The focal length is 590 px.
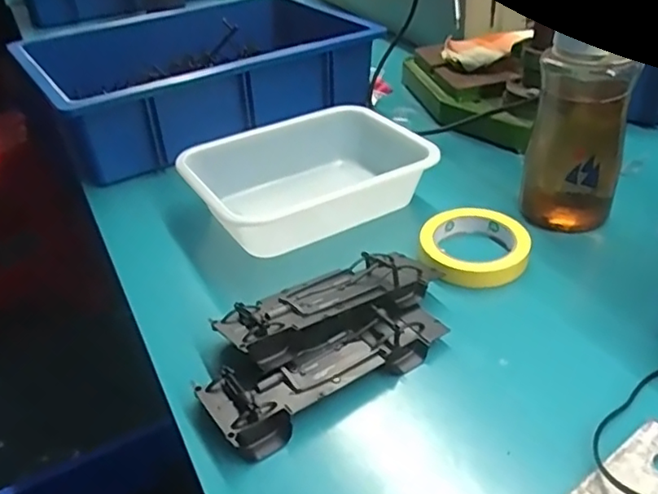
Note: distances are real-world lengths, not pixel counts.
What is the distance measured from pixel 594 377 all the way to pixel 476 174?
329 mm

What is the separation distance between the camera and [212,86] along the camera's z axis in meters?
0.703

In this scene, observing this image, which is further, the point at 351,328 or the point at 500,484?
the point at 351,328

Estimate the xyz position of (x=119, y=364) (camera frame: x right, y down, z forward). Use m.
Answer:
(-0.471, 0.264, 1.324)

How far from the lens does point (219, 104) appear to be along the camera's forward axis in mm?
726

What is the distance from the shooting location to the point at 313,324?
0.458 metres

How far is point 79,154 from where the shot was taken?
0.692 m

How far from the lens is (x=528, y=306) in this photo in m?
0.520

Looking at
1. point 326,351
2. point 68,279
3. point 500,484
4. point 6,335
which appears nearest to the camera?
point 500,484

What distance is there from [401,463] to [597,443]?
5.09 inches

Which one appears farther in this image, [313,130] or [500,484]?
[313,130]

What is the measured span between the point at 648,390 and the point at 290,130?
0.436 meters

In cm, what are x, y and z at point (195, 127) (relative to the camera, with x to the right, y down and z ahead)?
(-16.4, -14.7, 72.6)

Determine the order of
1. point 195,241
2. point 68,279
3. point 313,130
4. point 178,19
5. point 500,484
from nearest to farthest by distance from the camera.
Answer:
1. point 500,484
2. point 195,241
3. point 313,130
4. point 178,19
5. point 68,279

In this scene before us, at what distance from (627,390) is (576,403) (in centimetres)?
4.2

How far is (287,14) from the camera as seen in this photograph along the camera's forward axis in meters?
1.043

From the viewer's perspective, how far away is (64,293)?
1.308m

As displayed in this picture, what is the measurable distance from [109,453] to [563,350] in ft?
2.387

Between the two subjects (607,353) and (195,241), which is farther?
(195,241)

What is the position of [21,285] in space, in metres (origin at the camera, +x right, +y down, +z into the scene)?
(-0.752, 0.095, 1.443)

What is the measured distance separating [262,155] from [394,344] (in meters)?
0.292

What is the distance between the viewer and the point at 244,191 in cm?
65.0

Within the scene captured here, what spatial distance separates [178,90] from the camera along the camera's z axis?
0.675 metres
